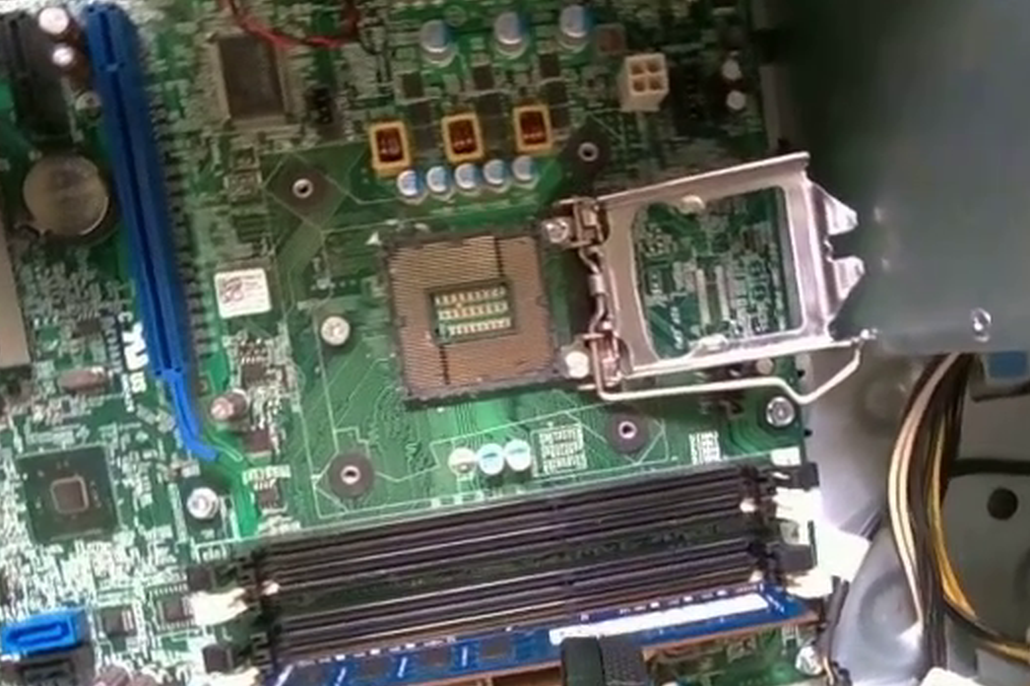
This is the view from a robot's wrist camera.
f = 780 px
To grasp the open CPU socket, what opening width is needed (centimeters)? Answer in JSON.
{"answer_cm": 3.9}
Give me the depth of the ram. Use centimeters. Answer in JSON.
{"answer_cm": 18.6}
How much distance separates the camera from the open CPU socket (centimeters)? Answer in JSON.
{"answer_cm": 20.7}
